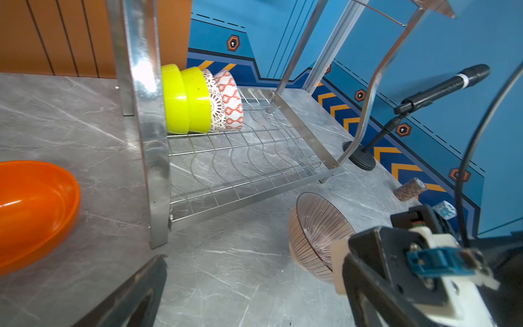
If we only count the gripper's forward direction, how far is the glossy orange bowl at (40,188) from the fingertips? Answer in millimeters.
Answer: 111 millimeters.
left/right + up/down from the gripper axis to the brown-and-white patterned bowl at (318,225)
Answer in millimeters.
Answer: Right: 99 millimeters; down: 127 millimeters.
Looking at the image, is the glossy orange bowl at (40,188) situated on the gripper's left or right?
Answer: Left.
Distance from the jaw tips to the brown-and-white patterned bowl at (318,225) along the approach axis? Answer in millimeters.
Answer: 151 millimeters.
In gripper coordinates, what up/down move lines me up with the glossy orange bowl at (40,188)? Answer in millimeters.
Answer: Down: 34 millimeters.
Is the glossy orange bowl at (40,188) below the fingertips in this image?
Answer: No.
